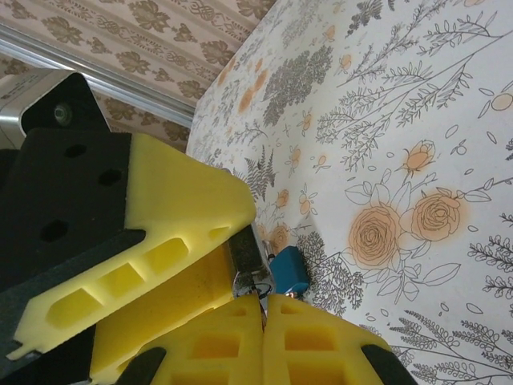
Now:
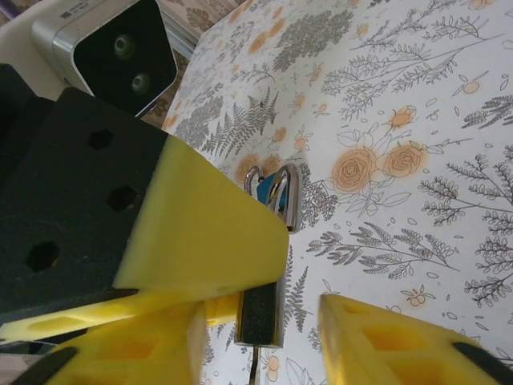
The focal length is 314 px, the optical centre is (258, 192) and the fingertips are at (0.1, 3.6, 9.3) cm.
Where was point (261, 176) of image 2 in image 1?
[271, 254]
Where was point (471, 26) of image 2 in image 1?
[476, 25]
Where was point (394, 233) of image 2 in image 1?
[452, 327]
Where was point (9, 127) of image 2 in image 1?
out of view
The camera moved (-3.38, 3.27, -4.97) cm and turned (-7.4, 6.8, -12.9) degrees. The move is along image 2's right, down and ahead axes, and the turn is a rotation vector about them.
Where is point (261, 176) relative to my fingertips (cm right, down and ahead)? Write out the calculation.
Match in image 1: (271, 254)
Lens distortion: small
Without the rotation = (271, 254) rotated by (7.4, -6.8, 12.9) degrees = (225, 210)
Shift in x = 225 - 261 = -36 px
Pixels from centre = 225 - 258 = -33 px
Depth = (focal length * move right - pixels from centre * move ahead) / shift = (314 * (-3.38) - (-33) * (-4.97)) / (-36) = (-1061.32 - 164.01) / (-36) = -1225.33 / (-36) = 34.0 cm
Right of the camera = (x - centre x) * depth / focal length = (261 - 258) * 34.0 / 314 = 0.3 cm
Down from the camera = (y - centre y) * depth / focal length = (176 - 192) * 34.0 / 314 = -1.7 cm
Offset = (right, down, depth) - fingertips = (0.3, -1.7, 34.0) - (0.1, 3.6, 9.3) = (0.2, -5.3, 24.7) cm
Between the fingers? no
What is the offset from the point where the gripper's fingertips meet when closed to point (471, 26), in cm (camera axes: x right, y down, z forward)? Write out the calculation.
Match in image 1: (476, 25)
Lens distortion: small, but the point shifts too little to triangulate reliably
Depth by eye: about 23.2 cm
Right of the camera: about 16.0 cm
Down from the camera: about -12.4 cm
Offset = (right, down, depth) - fingertips = (16.0, -12.4, 23.2) - (0.1, 3.6, 9.3) = (15.9, -16.0, 13.9) cm
Between the fingers? no
